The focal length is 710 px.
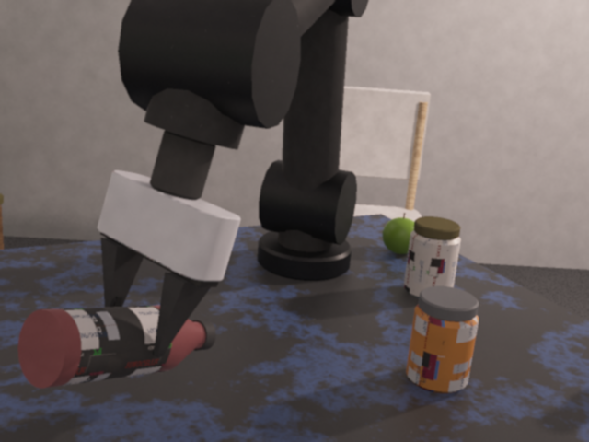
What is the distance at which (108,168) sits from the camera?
10.092 ft

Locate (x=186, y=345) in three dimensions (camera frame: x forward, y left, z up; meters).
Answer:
(0.650, 0.098, -0.114)

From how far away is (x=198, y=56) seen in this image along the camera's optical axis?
550mm

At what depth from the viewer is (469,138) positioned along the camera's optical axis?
3.106m

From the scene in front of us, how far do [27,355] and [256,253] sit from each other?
1.873ft

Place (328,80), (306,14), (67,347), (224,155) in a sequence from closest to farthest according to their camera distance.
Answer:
(67,347) < (306,14) < (328,80) < (224,155)

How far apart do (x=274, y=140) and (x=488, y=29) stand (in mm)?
1002

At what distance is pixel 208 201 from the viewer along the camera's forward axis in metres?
3.141

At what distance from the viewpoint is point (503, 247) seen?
327.2 cm

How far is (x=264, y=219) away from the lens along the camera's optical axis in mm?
1040

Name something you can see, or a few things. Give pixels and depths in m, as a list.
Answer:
- bottle (101,344): 0.571 m

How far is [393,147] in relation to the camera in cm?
233.3

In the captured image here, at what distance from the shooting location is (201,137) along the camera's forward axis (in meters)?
0.573

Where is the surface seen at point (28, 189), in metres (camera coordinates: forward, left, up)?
(3.088, 1.150, 0.137)

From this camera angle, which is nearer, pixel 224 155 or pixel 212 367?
pixel 212 367

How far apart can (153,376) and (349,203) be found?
0.426 metres

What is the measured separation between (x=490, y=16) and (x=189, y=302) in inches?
105.34

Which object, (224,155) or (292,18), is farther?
(224,155)
